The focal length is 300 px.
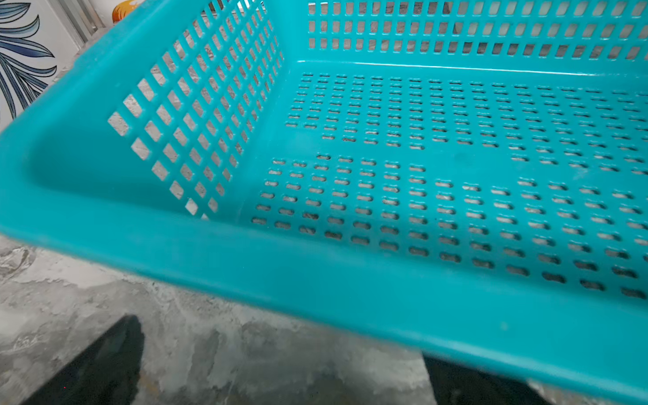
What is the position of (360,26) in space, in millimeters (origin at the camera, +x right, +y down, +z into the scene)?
(29, -135, 233)

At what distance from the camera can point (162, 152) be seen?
5.00 inches

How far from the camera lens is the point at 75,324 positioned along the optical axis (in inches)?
5.87

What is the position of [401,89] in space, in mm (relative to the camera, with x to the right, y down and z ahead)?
(60, -86, 238)

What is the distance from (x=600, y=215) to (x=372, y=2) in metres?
0.186

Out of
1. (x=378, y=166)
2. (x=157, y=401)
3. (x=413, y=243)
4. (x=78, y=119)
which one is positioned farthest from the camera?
(x=378, y=166)

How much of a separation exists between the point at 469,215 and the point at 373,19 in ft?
0.507

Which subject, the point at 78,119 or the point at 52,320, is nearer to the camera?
the point at 78,119

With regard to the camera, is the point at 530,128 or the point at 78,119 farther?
the point at 530,128

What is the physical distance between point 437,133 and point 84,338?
237 mm

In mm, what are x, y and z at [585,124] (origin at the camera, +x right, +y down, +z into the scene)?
(170, -50, 216)

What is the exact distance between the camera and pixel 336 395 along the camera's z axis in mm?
138

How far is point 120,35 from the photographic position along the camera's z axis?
0.101m

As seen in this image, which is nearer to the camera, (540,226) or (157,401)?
(157,401)

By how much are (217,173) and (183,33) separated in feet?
0.240

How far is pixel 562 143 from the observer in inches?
8.10

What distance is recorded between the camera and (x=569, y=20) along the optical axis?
0.700ft

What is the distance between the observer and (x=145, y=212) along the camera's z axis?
6.2cm

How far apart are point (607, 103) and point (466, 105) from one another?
0.293ft

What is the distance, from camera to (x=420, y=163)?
7.82 inches

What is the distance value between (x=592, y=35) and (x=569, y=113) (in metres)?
0.056

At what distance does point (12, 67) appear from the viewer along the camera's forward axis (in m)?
0.281

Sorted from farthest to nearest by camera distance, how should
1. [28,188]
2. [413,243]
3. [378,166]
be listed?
[378,166], [413,243], [28,188]
